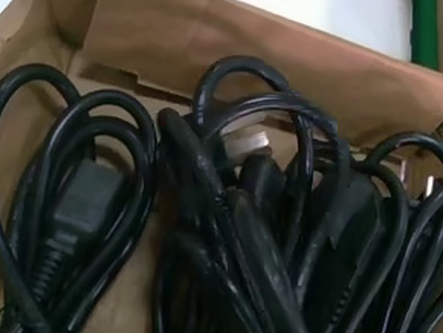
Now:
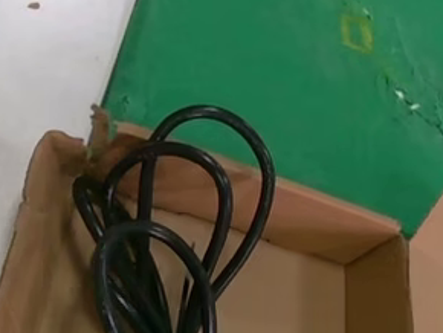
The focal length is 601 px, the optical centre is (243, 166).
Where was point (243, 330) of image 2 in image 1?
out of view
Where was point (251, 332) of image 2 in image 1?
out of view
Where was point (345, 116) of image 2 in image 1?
out of view
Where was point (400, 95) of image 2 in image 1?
out of view
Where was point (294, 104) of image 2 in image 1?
out of view
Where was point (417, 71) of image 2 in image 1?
out of view
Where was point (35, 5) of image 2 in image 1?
out of view
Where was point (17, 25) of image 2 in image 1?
out of view
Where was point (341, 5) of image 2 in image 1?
out of view
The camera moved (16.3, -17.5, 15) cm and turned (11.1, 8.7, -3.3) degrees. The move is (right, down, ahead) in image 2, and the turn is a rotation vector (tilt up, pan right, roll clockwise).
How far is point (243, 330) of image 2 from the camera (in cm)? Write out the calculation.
In image 1: out of view, so can't triangulate
Depth by eye ≈ 32.8 cm
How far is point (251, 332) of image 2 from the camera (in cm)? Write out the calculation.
In image 1: out of view, so can't triangulate
Depth by eye ≈ 33.0 cm
